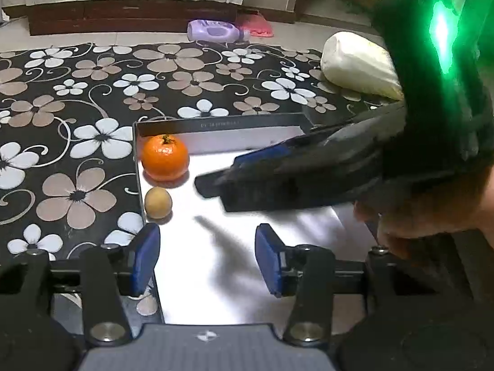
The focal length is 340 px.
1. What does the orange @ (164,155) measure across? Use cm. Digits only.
4.1
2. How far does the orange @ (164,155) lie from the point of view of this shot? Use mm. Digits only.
283
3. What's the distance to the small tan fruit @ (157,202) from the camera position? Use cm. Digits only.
25.8
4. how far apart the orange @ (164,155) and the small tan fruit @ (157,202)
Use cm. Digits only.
4.4
